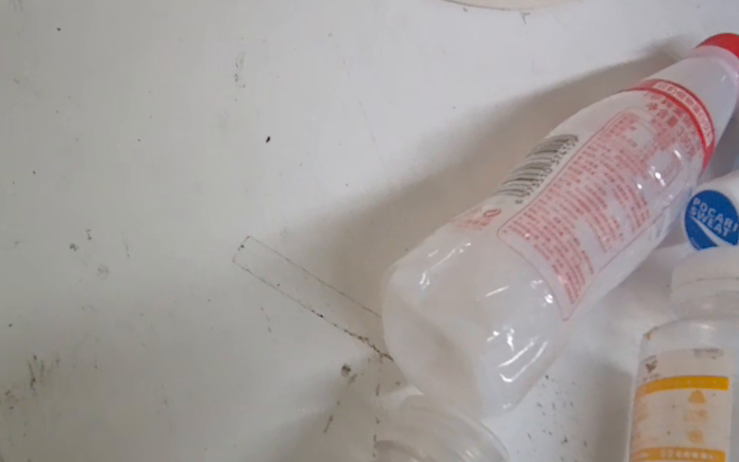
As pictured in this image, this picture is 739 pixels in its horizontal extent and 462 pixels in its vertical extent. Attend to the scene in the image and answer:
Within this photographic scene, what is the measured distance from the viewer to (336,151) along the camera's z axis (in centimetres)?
26.0

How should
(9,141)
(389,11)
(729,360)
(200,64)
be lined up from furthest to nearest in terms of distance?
1. (389,11)
2. (200,64)
3. (9,141)
4. (729,360)

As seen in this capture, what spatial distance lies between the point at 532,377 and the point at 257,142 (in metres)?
0.134

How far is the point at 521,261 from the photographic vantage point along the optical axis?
191 millimetres

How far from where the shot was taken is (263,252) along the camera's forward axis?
0.238 m

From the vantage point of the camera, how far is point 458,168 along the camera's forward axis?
0.883 ft

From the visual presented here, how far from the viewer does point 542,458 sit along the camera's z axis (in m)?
0.234

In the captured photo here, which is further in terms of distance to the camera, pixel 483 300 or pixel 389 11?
pixel 389 11

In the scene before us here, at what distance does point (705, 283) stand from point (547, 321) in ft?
0.262

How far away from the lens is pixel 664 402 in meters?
0.215

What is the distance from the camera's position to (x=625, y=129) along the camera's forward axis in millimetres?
228

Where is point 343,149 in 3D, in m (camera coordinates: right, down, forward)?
(-0.012, -0.029, 0.260)

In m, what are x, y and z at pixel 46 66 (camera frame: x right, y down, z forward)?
(-0.126, -0.058, 0.246)

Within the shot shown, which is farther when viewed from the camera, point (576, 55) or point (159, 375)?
point (576, 55)

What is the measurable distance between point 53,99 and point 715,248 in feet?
0.823

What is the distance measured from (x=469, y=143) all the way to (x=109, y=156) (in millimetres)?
144

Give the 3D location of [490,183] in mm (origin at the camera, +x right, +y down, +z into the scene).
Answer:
(49, -17, 270)

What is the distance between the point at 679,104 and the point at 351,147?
12.1cm

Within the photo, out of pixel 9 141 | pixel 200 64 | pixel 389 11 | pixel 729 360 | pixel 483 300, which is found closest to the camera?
pixel 483 300

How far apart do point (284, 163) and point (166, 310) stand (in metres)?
0.071

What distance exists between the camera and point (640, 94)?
246 mm

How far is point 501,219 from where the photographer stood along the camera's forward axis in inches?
7.95

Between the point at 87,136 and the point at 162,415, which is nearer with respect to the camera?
the point at 162,415
